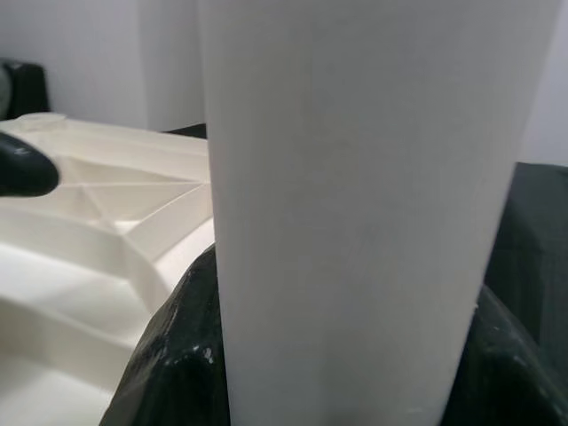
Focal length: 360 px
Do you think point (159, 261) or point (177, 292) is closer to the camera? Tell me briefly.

Point (177, 292), it seems.

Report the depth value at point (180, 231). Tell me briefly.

It's roughly 29 cm from the lens.

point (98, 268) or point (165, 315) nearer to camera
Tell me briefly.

That would be point (165, 315).

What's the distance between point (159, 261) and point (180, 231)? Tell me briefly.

Estimated: 4 cm.

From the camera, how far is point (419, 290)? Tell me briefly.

Close to 5 cm.

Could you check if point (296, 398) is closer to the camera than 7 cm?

yep

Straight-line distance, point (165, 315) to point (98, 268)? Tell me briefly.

My estimate is 22 cm.

